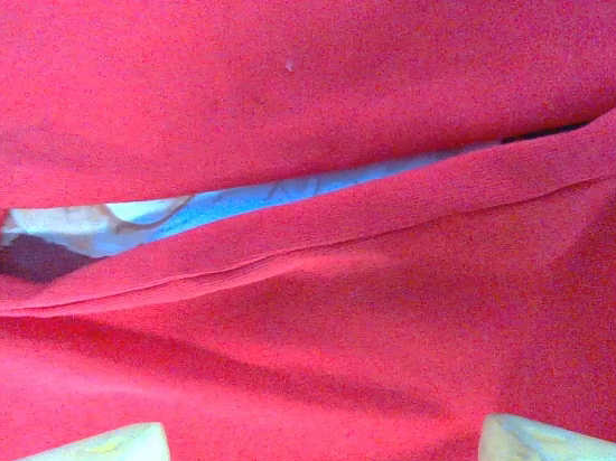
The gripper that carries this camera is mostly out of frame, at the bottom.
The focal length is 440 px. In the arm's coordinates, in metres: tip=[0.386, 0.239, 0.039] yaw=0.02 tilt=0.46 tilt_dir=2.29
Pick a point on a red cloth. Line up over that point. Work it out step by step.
Red cloth: at (320, 347)
Spot straight below the gripper: (357, 386)
Gap right in the image ~ -0.012 m
Gap up in the image ~ 0.010 m
Image right, in the arm's axes = (cos(yaw), sin(yaw)) = (cos(0.02), sin(0.02)) = (1.000, 0.020)
Image up, in the arm's axes = (-sin(yaw), cos(yaw)) = (-0.020, 1.000)
Move = gap right * image right + gap up * image up = -0.012 * (1.000, 0.020) + 0.010 * (-0.020, 1.000) = (-0.012, 0.010) m
Target = tip + move = (0.386, 0.239) + (-0.012, 0.010) = (0.374, 0.249) m
Length of the move = sqrt((-0.012)**2 + 0.010**2) = 0.016 m
Lined up before the move (within 0.02 m)? 0.016 < 0.02, so yes
